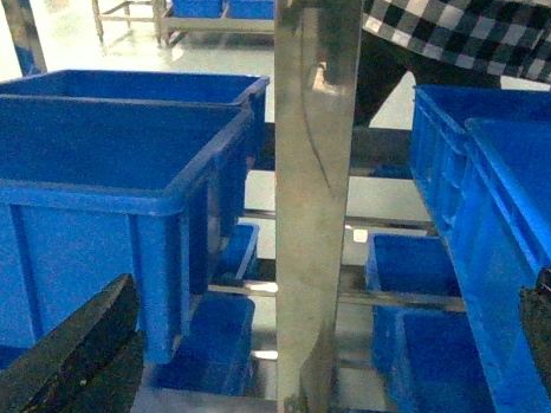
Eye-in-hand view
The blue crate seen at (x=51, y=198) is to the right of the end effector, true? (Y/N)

N

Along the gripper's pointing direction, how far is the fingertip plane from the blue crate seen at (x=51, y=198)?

23.1 cm

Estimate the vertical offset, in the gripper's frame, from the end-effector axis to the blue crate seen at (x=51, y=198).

13.4 cm down

